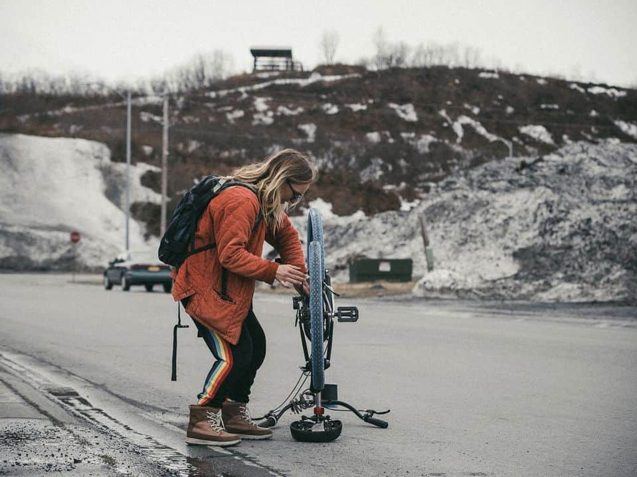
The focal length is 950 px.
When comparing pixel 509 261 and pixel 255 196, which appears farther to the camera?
pixel 509 261

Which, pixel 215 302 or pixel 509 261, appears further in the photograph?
pixel 509 261

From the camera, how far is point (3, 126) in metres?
70.8

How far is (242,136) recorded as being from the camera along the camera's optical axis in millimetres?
78985

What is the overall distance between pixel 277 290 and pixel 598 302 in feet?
35.2

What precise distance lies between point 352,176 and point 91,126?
22.3m

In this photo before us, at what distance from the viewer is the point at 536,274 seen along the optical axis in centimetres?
2390

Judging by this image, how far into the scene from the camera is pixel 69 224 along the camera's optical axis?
2247 inches

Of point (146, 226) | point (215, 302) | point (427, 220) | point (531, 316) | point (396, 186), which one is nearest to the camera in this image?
point (215, 302)

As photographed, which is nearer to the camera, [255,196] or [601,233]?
[255,196]

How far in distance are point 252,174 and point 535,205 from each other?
2268cm

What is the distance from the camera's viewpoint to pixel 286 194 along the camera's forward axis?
569 centimetres

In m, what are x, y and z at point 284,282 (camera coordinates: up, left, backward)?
(-0.25, 0.20, -5.53)

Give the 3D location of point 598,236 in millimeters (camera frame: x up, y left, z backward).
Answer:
(51, -7091, -24302)

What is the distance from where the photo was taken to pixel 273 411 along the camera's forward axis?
6.31 m

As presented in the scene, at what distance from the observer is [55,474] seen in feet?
15.5

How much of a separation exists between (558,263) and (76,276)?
27.4m

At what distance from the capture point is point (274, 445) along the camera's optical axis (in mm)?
5763

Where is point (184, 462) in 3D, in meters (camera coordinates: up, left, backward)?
(-1.21, 0.72, -5.15)

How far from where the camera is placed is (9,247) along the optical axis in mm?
52803

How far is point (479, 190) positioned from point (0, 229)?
1261 inches

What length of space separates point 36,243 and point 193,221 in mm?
50465

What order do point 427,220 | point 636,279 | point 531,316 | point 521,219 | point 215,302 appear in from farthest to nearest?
1. point 427,220
2. point 521,219
3. point 636,279
4. point 531,316
5. point 215,302
